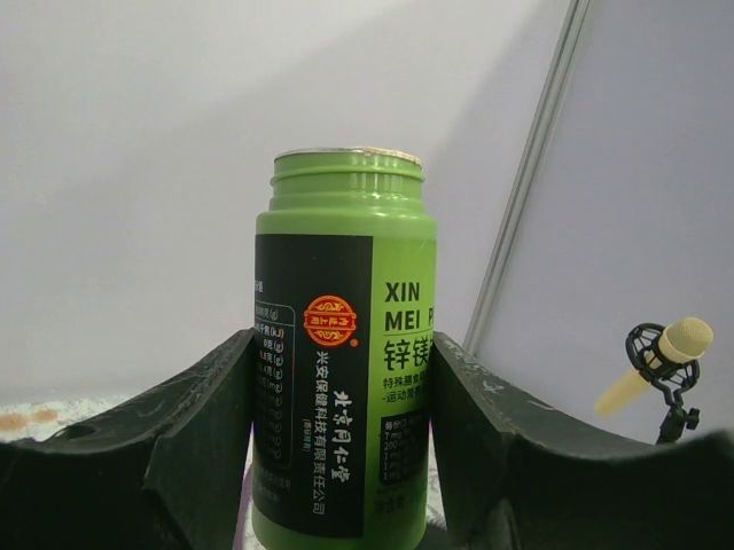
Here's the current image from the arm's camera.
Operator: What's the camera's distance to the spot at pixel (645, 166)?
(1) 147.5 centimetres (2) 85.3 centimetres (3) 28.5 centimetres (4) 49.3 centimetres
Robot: 2
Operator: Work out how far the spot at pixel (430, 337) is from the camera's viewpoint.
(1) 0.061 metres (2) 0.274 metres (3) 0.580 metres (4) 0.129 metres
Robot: 4
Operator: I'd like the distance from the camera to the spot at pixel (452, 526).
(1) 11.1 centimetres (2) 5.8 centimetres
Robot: 1
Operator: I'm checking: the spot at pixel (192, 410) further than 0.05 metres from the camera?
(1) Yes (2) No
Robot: 1
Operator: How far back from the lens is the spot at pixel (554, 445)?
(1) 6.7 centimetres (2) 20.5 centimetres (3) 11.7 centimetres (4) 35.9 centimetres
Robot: 1
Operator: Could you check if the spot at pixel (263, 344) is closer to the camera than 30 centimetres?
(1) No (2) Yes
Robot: 2
